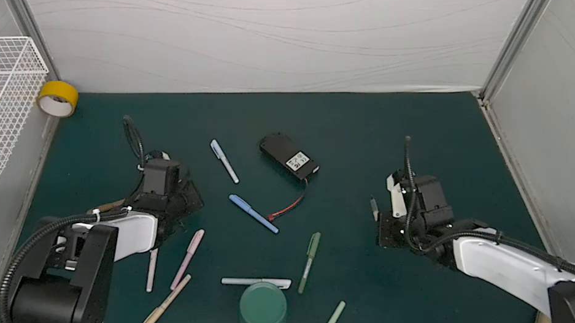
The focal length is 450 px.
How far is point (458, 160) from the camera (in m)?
1.118
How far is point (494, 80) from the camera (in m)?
1.225
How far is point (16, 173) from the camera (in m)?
1.089
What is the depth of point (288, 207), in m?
1.011
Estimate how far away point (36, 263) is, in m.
0.496
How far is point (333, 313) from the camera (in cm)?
85.8
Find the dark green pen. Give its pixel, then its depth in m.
(312, 247), 0.942 m
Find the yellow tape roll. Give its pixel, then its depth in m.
(54, 100), 1.219 m
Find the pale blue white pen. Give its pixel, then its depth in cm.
(284, 284), 89.5 cm
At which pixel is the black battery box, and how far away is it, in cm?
(295, 161), 107.4 cm
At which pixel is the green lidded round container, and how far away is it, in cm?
(263, 307), 76.7 cm
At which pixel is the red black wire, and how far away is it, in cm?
(270, 217), 99.4 cm
